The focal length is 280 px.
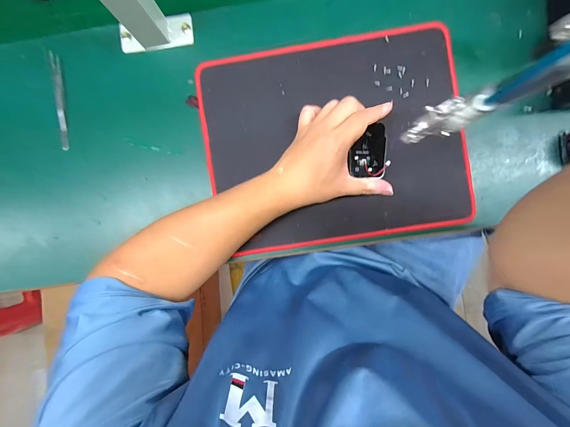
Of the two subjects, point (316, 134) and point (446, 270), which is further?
point (446, 270)

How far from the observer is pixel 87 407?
0.679 ft

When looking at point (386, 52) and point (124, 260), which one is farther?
point (386, 52)

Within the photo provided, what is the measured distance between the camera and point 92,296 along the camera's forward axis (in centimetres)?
28.9

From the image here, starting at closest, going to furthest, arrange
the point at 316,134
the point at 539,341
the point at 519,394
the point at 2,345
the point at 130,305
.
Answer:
the point at 519,394, the point at 539,341, the point at 130,305, the point at 316,134, the point at 2,345

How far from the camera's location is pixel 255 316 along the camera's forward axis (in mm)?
344

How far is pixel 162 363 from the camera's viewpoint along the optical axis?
0.848ft

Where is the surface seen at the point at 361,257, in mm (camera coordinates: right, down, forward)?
(123, 72, 456)

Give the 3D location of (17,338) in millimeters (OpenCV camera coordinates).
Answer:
(-1032, 483, 1091)

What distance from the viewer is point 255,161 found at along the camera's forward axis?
41.5 centimetres

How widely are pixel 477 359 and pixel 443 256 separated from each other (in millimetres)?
261

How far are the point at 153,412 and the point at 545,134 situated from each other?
529 millimetres

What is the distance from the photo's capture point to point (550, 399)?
20.6cm

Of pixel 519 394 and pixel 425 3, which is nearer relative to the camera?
pixel 519 394

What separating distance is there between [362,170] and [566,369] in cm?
25.2

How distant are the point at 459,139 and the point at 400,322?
0.25m

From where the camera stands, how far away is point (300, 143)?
1.122 ft

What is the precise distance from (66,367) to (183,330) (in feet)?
0.36

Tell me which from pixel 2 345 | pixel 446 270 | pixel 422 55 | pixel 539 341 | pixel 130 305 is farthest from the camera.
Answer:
pixel 2 345

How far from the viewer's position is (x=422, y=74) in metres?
0.37

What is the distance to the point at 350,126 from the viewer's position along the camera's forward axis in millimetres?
311

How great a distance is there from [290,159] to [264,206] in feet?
0.21

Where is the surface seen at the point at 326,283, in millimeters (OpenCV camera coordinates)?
(60, 100, 404)
